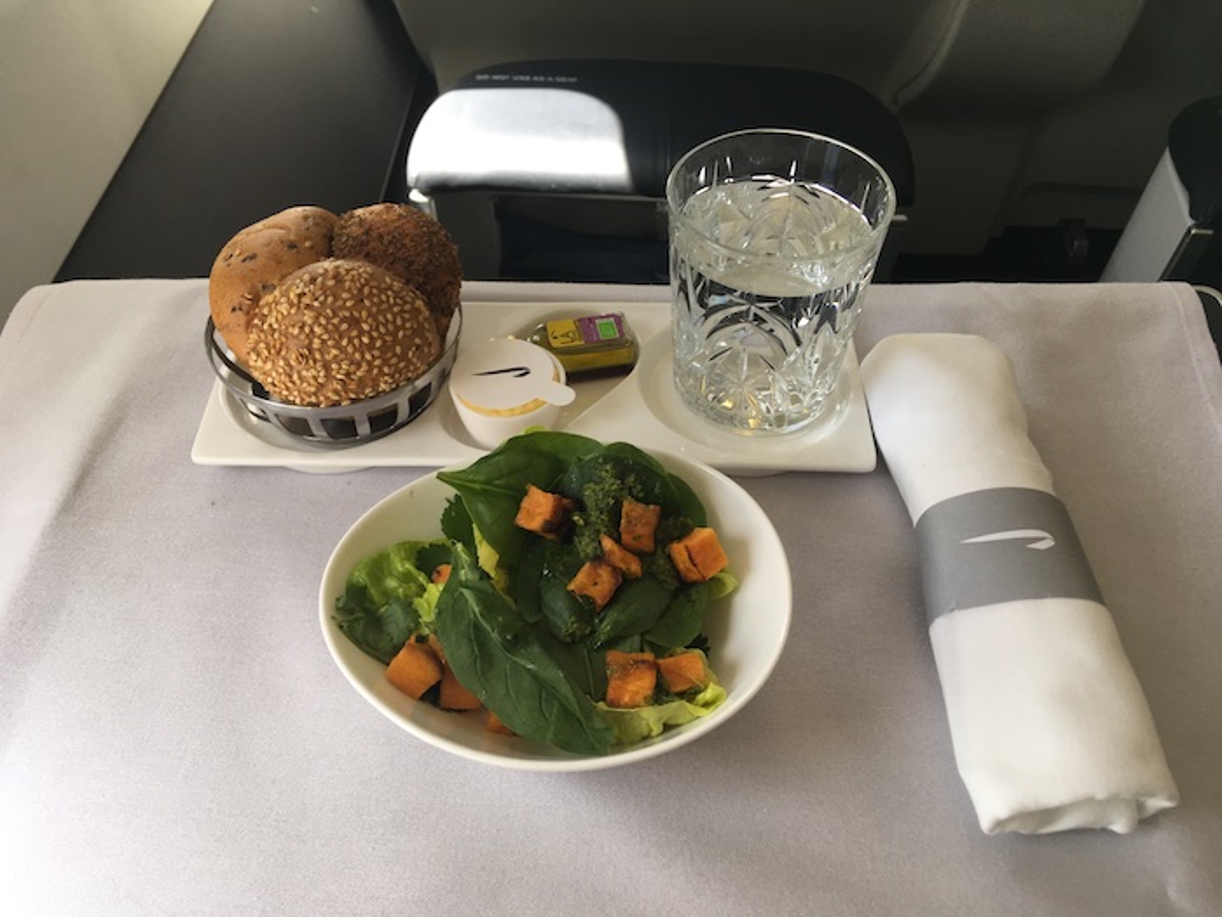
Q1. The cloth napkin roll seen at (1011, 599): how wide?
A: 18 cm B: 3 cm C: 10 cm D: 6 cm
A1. D

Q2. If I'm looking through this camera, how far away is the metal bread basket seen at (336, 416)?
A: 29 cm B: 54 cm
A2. B

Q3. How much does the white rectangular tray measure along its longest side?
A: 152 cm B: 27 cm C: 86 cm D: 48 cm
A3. B

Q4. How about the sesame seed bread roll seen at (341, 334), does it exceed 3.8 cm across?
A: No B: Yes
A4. B

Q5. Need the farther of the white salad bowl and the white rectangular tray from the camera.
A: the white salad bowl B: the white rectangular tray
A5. B

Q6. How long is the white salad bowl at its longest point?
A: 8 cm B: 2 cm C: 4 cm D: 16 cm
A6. D

